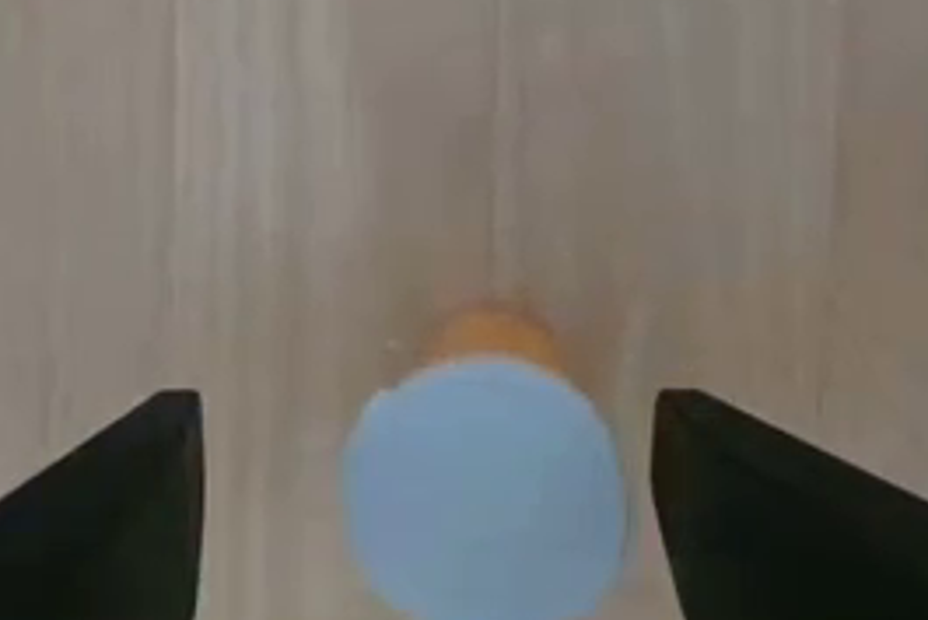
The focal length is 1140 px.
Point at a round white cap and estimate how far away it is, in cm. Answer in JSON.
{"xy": [488, 499], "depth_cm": 10.3}
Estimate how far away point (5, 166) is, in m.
0.171
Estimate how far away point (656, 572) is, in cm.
16.1
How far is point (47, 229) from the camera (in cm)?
17.1
